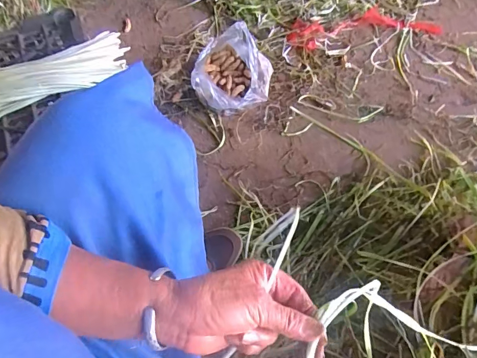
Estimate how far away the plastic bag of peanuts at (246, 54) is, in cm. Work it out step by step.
Edge pixels: (214, 37), (258, 105)
Real span ≈ 19.6 cm
Span in the image = √((258 − 214)² + (105 − 37)²) = 81 px
Focal length ≈ 380 px
Depth = focal length × real span ÷ span in the image = 380 × 19.6 ÷ 81 = 92.0 cm
